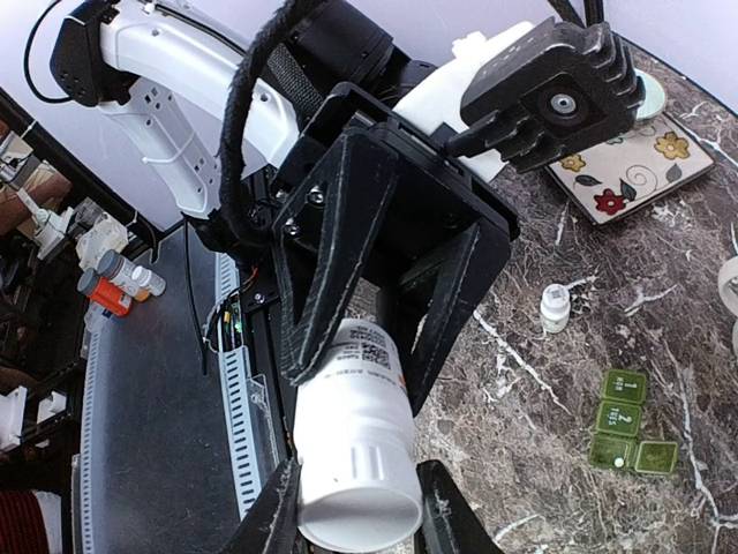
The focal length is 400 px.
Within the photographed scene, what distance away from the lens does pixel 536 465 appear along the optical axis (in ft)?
0.997

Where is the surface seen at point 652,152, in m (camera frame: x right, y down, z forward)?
(0.373, -0.158, 0.388)

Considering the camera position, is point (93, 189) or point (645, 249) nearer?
point (645, 249)

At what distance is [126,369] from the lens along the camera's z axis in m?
0.598

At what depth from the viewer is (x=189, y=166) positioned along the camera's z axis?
1.284ft

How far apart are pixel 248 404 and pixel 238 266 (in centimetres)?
22.1

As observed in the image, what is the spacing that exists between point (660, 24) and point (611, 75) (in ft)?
2.244

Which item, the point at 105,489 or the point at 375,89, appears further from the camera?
the point at 105,489

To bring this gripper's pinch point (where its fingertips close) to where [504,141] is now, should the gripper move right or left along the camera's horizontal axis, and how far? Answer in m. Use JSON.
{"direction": "right", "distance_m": 0.046}

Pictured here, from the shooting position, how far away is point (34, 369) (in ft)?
7.620

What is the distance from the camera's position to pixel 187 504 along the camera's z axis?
41.8 cm

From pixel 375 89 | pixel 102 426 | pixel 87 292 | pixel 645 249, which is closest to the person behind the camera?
pixel 375 89

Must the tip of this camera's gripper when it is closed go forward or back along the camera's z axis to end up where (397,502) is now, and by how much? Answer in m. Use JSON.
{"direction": "back", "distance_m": 0.019}

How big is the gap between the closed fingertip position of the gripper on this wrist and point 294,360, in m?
0.038

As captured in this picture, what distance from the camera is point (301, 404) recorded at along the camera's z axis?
10.5 cm

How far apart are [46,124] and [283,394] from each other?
0.613 m

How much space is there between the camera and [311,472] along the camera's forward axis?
79mm

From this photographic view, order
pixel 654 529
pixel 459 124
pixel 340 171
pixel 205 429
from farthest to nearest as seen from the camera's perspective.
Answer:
pixel 205 429 > pixel 654 529 > pixel 459 124 > pixel 340 171

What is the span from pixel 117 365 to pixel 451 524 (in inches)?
28.46

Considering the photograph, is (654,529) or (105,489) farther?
(105,489)

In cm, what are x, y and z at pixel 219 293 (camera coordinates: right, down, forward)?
(-21.3, 2.4, 58.4)

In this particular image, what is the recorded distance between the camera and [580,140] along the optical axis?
10.1cm

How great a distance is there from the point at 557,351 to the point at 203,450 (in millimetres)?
434

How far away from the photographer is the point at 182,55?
0.725 ft

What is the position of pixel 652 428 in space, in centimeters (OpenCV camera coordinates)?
(26.5, 13.6, 27.1)

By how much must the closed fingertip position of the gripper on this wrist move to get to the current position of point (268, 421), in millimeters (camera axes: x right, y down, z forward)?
(-106, 117, 344)

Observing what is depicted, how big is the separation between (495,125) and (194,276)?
2.027 ft
